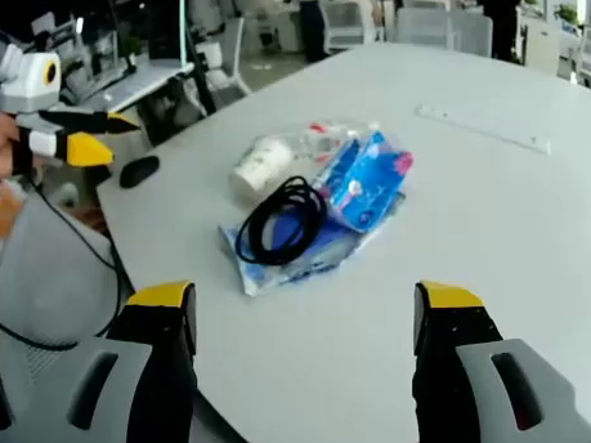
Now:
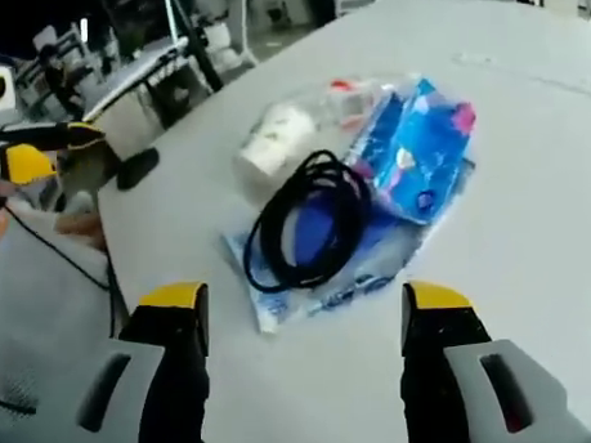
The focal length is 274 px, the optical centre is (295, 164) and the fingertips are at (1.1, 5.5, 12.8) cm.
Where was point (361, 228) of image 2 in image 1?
[318, 228]
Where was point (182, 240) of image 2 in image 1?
[181, 231]
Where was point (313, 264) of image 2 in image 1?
[283, 250]
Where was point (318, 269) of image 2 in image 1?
[287, 254]
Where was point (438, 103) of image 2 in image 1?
[386, 151]
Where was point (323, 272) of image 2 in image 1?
[290, 256]
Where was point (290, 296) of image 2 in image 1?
[266, 270]
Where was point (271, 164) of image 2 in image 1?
[258, 181]
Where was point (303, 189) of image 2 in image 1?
[280, 202]
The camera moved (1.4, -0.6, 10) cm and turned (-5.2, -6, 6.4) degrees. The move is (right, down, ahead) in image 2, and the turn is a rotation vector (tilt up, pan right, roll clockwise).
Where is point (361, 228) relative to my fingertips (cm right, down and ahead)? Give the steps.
Same point in image 1: (318, 228)
Lens distortion: small
Corrected for the turn = (318, 228) rotated by (5.2, 6, -6.4) degrees = (352, 199)
Parallax in y = 199 - 228 = -29 px
Pixels from centre = 199 - 164 = 35 px
Depth = (focal length × move down - pixels from centre × move ahead) / parallax = (274 × (-0.6) - 35 × 10) / (-29) = (-164.4 - 350) / (-29) = -514.4 / (-29) = 17.7 cm
Right of the camera ≈ 4.4 cm
Down from the camera ≈ 4.3 cm
From the fingertips = (right, down, depth) - fingertips = (4.4, 4.3, 17.7) - (1.1, 5.5, 12.8) = (3.3, -1.2, 4.9) cm
If I closed now, would that point be between the fingertips? no
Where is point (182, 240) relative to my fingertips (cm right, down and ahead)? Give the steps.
Same point in image 1: (181, 231)
Lens distortion: noticeable, but triangulation still works here
Corrected for the turn = (181, 231) rotated by (5.2, 6, -6.4) degrees = (221, 213)
Parallax in x = 221 - 182 = 39 px
Pixels from centre = 221 - 295 = -74 px
Depth = (focal length × move right - pixels from centre × move ahead) / parallax = (274 × 1.4 - (-74) × 10) / 39 = (383.6 - (-740)) / 39 = 1123.6 / 39 = 28.8 cm
Right of the camera ≈ -13.0 cm
Down from the camera ≈ 8.7 cm
From the fingertips = (right, down, depth) - fingertips = (-13.0, 8.7, 28.8) - (1.1, 5.5, 12.8) = (-14.1, 3.2, 16.0) cm
If I closed now, would that point be between the fingertips? no
